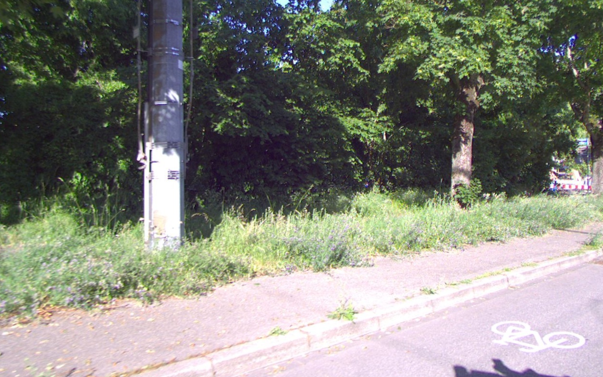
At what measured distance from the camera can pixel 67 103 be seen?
38.4ft

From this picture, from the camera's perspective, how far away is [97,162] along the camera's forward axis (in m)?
11.1

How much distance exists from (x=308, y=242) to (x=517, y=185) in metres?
20.2

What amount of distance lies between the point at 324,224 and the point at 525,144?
17691mm

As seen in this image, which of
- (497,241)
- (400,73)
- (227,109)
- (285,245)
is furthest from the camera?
(400,73)

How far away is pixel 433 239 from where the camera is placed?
8.87 meters

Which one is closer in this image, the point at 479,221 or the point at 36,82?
the point at 479,221

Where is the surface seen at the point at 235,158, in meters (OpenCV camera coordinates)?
(-1.86, -0.82, 13.33)

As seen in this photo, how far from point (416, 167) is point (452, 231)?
8.89m

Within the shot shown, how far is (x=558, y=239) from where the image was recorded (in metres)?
10.5

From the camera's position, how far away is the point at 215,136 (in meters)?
12.5

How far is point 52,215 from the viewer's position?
8295 mm

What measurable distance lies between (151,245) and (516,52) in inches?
389

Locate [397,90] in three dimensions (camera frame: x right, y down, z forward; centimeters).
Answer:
(341, -339, 1733)

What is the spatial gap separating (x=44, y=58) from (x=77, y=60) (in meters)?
0.89

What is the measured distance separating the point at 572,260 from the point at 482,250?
1.50m

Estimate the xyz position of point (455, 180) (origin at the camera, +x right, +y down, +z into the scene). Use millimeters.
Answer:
(3961, -214, 12716)

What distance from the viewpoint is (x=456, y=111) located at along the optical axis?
12.4m

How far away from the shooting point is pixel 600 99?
21.2 metres

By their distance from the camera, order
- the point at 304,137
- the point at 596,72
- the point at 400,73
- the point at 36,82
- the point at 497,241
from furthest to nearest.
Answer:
the point at 596,72, the point at 400,73, the point at 304,137, the point at 36,82, the point at 497,241

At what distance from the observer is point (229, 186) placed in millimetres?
13188

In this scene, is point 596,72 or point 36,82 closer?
point 36,82

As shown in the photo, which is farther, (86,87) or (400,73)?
(400,73)
